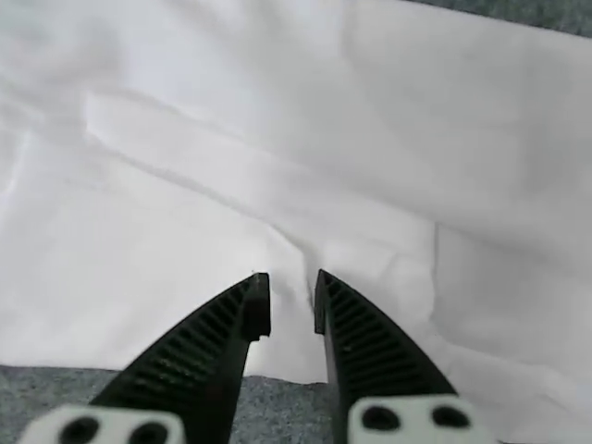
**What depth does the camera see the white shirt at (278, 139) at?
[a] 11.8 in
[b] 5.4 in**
b

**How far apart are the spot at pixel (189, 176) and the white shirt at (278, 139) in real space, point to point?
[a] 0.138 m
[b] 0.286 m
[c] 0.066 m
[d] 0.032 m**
d

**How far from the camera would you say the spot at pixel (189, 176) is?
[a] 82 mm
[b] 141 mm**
b

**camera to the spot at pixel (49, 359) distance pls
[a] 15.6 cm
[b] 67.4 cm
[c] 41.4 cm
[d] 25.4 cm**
a

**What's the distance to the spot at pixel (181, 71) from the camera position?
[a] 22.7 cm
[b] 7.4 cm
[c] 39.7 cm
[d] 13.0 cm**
d

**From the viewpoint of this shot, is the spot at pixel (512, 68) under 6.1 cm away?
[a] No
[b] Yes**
a

